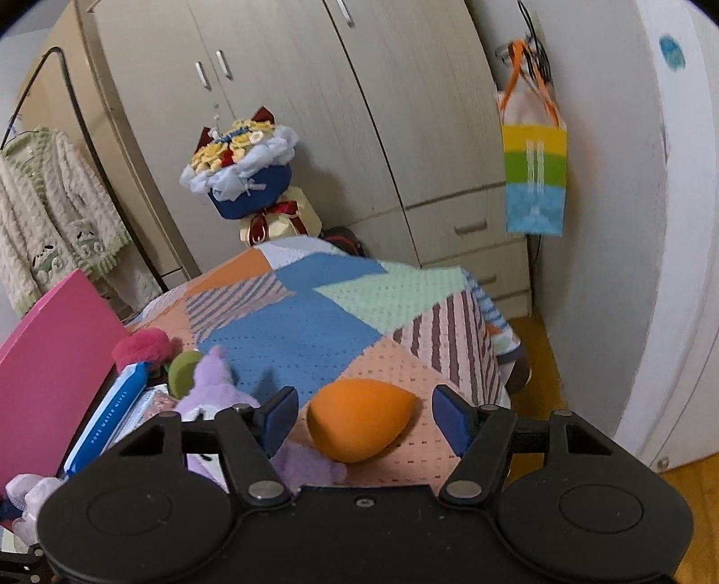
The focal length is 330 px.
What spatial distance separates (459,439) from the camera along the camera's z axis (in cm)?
10.0

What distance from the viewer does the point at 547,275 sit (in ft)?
2.794

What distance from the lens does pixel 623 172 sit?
0.299m

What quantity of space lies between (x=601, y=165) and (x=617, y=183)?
0.049 metres

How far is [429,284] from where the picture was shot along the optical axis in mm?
270

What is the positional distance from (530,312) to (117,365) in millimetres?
1176

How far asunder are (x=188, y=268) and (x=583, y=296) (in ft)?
4.338

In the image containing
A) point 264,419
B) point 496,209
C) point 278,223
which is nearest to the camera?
point 264,419

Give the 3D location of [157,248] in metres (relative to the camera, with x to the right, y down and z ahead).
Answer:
(-0.822, -0.272, 1.135)

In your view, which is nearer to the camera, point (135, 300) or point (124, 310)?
point (135, 300)

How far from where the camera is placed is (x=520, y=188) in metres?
0.463

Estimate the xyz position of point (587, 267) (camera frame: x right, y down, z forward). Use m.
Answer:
(0.417, -0.090, 0.519)

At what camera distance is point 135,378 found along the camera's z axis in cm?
21.6

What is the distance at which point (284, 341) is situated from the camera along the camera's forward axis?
24.7 cm

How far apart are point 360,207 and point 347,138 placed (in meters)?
0.202

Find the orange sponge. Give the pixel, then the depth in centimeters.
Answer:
[360,418], 14.2 centimeters

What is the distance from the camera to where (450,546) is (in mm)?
42

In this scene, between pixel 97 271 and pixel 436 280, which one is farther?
pixel 97 271
